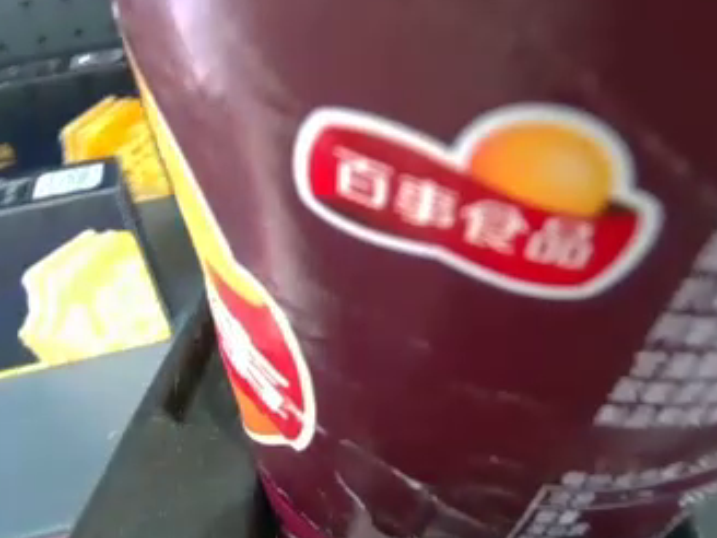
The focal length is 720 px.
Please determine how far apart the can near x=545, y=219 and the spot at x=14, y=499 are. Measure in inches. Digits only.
14.2

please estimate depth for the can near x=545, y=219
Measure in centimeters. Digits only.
3.9

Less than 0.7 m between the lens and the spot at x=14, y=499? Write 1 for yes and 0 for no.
1

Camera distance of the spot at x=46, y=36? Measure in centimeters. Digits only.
45.5

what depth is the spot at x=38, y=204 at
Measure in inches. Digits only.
13.0

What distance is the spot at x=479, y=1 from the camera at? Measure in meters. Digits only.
0.032

